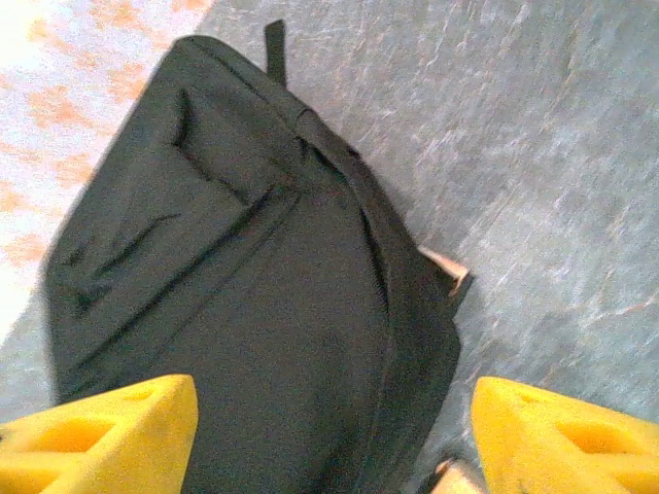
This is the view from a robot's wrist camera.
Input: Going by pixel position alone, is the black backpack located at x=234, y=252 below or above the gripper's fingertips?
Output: Above.
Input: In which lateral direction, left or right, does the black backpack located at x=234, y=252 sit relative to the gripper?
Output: Left.
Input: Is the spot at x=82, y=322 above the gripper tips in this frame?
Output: Yes.
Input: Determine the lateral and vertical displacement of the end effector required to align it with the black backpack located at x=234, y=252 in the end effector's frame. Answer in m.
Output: Left by 0.082 metres, then down by 0.079 metres.
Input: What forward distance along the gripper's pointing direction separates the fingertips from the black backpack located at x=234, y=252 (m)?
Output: 0.226 metres.
